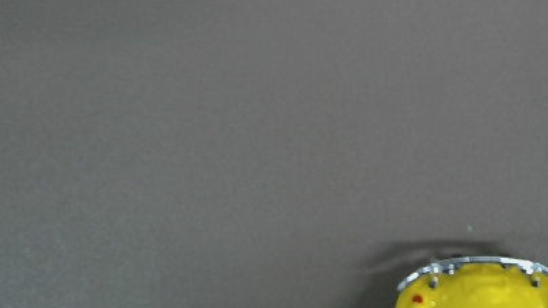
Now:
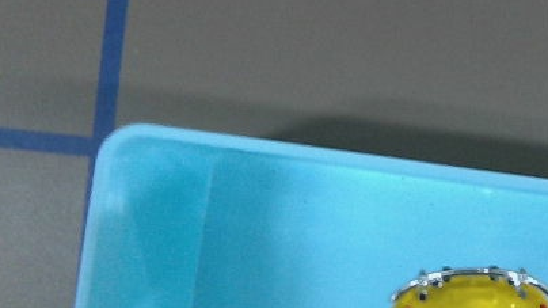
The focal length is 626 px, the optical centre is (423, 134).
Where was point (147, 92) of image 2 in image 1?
out of view
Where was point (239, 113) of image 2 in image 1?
out of view
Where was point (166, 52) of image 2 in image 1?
out of view
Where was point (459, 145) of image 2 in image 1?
out of view
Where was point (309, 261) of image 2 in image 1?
out of view
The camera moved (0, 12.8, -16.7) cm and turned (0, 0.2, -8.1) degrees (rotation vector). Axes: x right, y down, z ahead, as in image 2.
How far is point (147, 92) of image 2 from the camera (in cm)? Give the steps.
In image 1: out of view, so can't triangulate
Depth ≈ 32.2 cm
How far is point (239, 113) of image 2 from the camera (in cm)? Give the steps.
In image 1: out of view, so can't triangulate
Depth ≈ 32.4 cm
